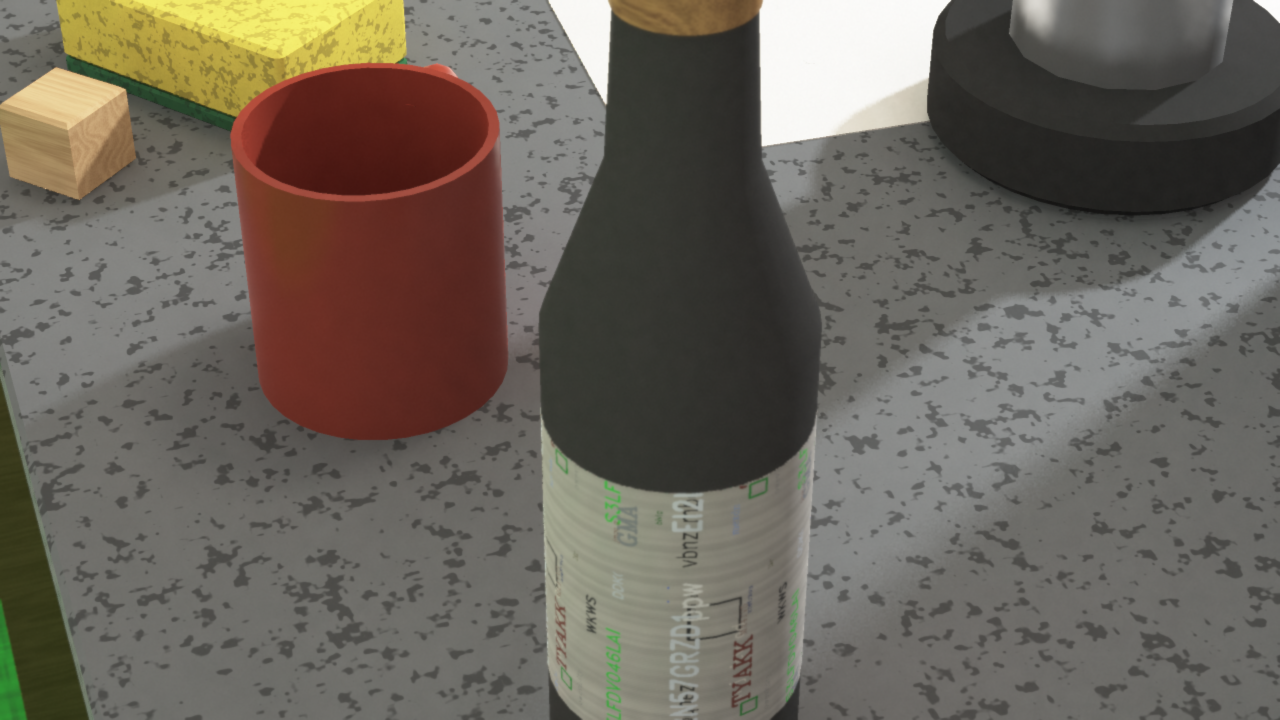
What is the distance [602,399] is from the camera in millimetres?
473

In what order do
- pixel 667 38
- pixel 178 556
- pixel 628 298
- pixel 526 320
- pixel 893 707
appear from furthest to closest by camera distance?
pixel 526 320 > pixel 178 556 > pixel 893 707 > pixel 628 298 > pixel 667 38

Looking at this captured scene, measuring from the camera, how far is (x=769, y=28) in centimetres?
87.8

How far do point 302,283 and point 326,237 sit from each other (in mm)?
19

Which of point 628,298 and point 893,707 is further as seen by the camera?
point 893,707

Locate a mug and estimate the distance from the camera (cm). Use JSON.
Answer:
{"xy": [376, 268], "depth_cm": 64.3}

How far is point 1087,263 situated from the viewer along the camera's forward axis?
0.754 meters

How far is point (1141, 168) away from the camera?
0.760 meters

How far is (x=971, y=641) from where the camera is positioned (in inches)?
24.10

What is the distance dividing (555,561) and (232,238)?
0.287 metres

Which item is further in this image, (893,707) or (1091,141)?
(1091,141)

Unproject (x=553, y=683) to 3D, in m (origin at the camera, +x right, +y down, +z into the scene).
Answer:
(-0.020, 0.075, 0.542)

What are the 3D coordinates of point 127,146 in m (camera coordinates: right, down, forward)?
(-0.175, -0.073, 0.795)

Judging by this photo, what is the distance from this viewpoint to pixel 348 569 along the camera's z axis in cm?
63.4

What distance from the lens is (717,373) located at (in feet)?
1.531

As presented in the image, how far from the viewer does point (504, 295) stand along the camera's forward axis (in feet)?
2.265

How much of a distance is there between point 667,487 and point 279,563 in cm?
18.9

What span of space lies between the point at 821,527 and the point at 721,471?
0.174m
